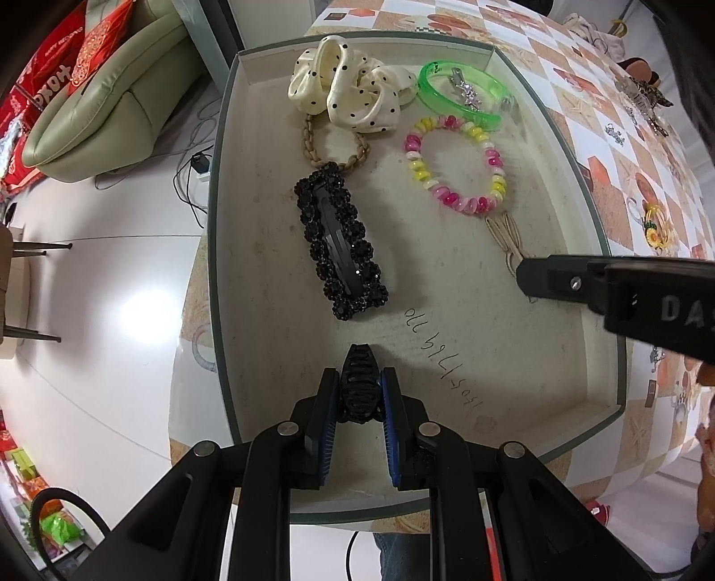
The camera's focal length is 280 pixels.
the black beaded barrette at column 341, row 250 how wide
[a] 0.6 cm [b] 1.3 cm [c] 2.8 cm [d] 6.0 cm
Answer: c
